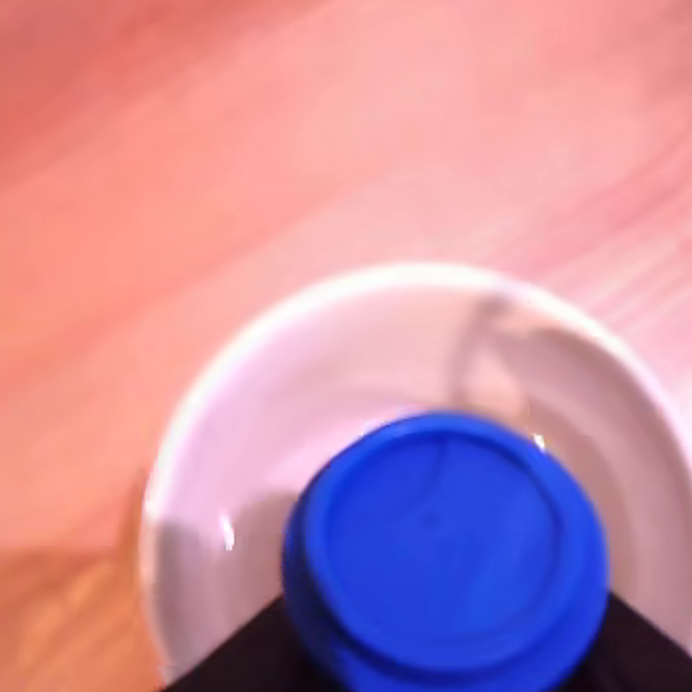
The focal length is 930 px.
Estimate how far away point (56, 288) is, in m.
0.220
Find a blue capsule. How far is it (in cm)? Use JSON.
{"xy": [446, 569], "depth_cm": 8.9}
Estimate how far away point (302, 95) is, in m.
0.230
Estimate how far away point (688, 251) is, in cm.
22.0
